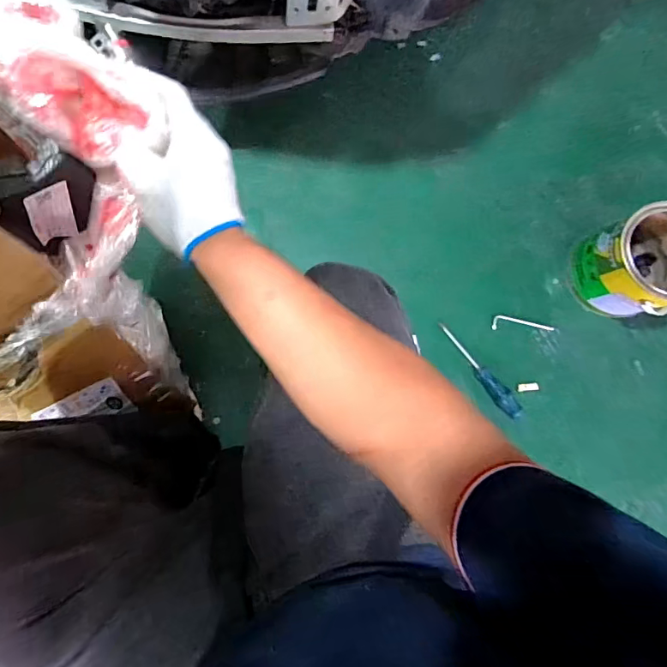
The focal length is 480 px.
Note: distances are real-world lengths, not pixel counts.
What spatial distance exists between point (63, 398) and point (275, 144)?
0.655 metres

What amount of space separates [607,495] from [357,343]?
71.5cm

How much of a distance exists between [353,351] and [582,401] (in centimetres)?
66.1

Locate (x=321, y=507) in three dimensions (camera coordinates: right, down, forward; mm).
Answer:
(-14, 166, 484)

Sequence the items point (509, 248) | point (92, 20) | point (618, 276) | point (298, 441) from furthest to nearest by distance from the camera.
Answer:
point (509, 248) > point (618, 276) > point (92, 20) > point (298, 441)

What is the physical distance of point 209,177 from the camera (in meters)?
0.380

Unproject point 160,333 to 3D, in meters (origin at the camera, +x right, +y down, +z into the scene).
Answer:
(-0.227, 0.000, 0.608)

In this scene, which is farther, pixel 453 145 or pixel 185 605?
pixel 453 145

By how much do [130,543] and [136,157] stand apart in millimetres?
324

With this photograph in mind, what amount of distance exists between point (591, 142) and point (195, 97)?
29.98 inches

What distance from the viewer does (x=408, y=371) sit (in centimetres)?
38.1

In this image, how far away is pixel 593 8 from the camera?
107.3cm

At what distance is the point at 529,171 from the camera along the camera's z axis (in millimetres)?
992

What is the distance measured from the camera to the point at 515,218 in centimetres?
98.1

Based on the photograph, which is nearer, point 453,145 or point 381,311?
point 381,311

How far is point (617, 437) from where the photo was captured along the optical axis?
2.921 feet

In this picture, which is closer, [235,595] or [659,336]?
[235,595]

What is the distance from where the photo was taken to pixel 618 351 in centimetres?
90.7

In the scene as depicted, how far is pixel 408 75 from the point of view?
969 millimetres

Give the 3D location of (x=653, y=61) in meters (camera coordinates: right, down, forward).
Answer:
(0.627, -0.544, 1.002)

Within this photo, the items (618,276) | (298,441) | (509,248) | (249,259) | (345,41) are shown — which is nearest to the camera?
(249,259)

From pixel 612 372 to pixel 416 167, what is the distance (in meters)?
0.514

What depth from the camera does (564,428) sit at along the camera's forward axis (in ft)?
2.929
